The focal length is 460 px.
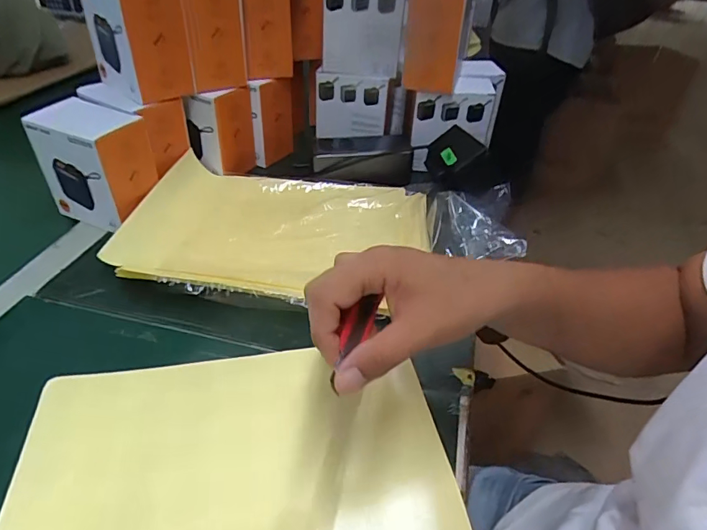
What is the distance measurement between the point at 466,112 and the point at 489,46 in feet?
2.560

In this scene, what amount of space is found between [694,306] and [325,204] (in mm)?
365

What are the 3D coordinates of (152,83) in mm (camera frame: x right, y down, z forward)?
(-227, -205, 524)

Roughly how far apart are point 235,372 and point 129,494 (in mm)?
109

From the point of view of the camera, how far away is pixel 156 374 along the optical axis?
0.369m

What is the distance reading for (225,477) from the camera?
0.312 m

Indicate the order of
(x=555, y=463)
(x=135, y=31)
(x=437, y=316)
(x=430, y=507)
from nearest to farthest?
(x=437, y=316)
(x=430, y=507)
(x=135, y=31)
(x=555, y=463)

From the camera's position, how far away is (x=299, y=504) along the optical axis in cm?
29.8

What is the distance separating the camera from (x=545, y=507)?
1.401 ft

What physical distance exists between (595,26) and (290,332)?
1020 millimetres

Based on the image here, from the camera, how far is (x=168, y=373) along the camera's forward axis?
37.1cm

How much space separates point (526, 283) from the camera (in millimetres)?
308

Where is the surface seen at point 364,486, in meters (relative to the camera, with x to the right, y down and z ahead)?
(0.008, 0.148, 0.309)

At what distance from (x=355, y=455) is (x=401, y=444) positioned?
3.4 cm

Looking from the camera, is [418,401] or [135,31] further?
[135,31]

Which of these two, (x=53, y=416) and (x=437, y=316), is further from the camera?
(x=53, y=416)

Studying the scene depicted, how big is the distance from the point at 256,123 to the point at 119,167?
19.6cm

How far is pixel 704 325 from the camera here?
35.3 cm

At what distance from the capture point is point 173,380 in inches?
14.53

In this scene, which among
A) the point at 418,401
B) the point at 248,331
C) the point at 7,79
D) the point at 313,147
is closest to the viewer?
the point at 418,401

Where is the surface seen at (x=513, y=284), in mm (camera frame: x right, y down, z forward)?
(104, 13, 302)

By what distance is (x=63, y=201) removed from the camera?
1.654 ft

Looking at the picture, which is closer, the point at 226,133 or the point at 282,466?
the point at 282,466
